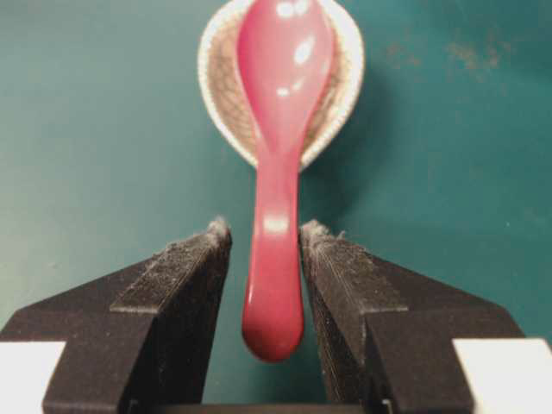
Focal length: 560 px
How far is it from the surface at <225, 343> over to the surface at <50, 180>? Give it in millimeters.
about 100 mm

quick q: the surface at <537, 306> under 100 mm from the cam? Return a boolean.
false

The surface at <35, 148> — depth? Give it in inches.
about 9.2 in

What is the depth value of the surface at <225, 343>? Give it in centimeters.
about 19.0 cm

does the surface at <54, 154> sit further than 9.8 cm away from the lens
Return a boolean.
true

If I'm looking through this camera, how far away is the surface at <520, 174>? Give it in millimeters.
about 221 mm

